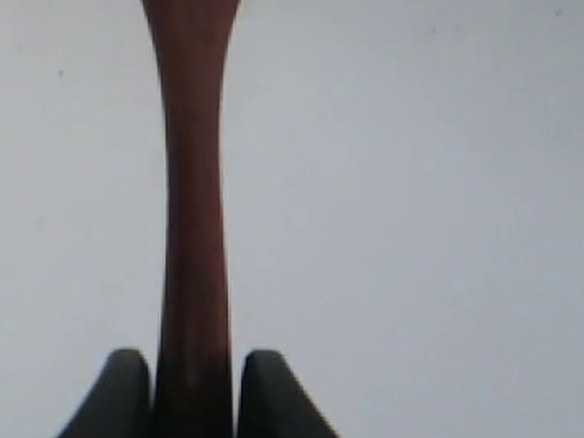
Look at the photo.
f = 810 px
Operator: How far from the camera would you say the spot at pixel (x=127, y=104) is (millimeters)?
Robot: 503
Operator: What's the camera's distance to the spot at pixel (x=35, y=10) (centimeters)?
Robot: 50.1
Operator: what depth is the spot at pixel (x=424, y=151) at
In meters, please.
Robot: 0.462
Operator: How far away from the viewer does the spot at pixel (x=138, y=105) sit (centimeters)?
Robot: 50.2
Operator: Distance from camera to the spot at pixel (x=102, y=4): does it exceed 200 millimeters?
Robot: Yep.
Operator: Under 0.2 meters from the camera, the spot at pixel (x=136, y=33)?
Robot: Nope.
